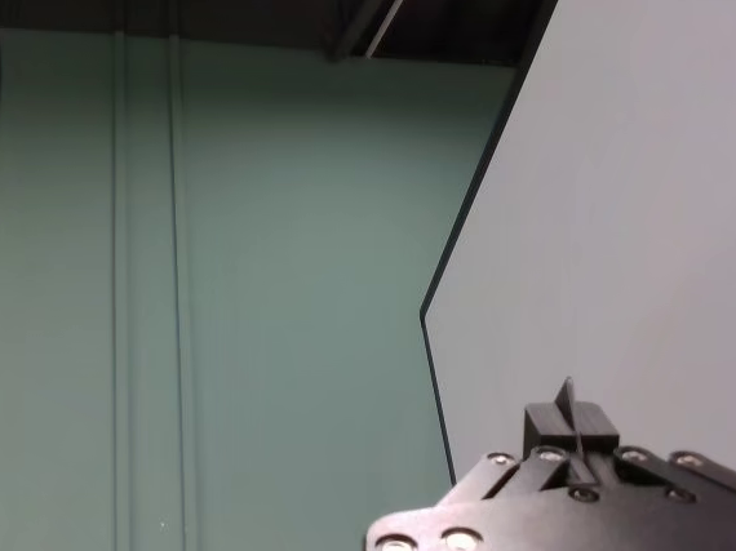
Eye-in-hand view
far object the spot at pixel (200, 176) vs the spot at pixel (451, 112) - the spot at pixel (451, 112)
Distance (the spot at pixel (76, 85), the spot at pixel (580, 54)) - 1.58 m
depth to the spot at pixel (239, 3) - 1.92 m
